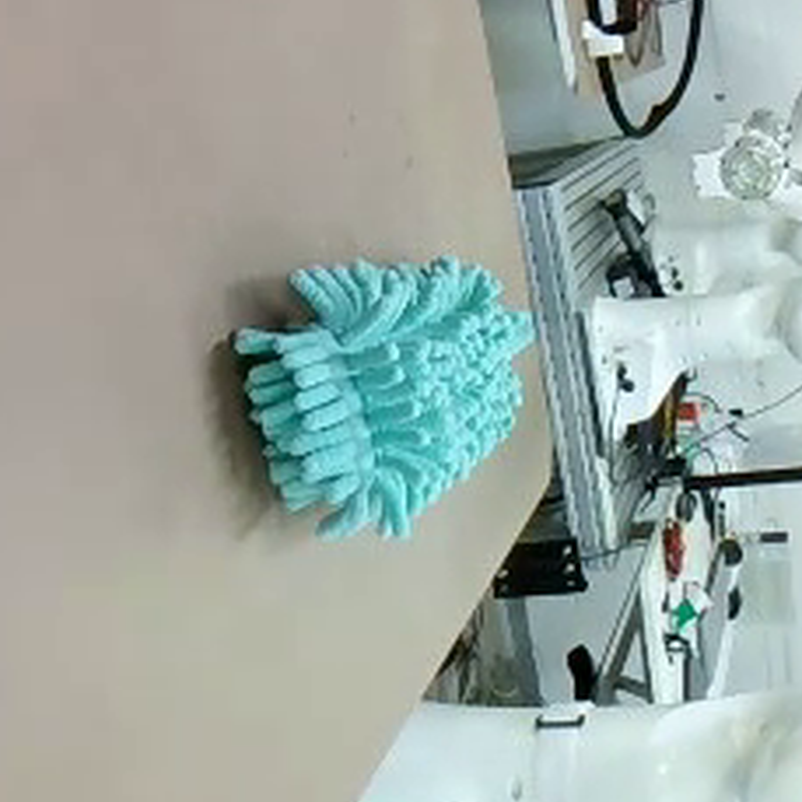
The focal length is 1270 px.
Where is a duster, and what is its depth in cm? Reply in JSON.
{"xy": [379, 397], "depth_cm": 49.0}
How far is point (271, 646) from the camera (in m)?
0.50
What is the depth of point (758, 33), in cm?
303.3
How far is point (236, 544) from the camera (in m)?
0.48
